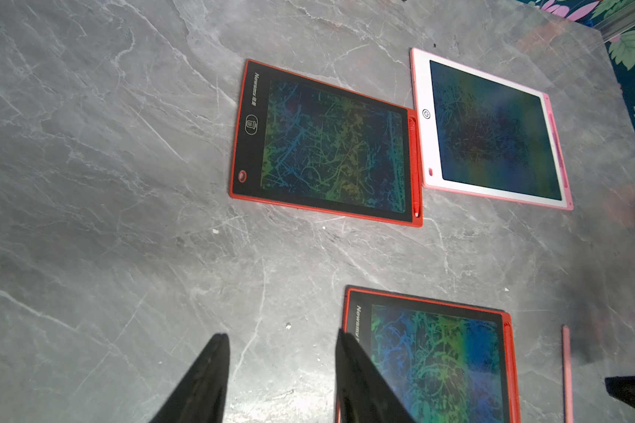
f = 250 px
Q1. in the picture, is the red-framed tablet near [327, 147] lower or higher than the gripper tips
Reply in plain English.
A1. The red-framed tablet near [327, 147] is higher in the picture.

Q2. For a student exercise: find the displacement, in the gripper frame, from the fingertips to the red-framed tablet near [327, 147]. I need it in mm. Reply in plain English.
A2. Should be 41 mm to the right, 16 mm up and 209 mm forward.

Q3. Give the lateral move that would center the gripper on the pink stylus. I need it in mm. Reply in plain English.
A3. Roughly 360 mm to the right for the pink stylus.

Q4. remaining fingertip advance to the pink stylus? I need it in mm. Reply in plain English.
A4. Close to 157 mm.

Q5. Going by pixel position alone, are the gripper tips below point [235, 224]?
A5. Yes.

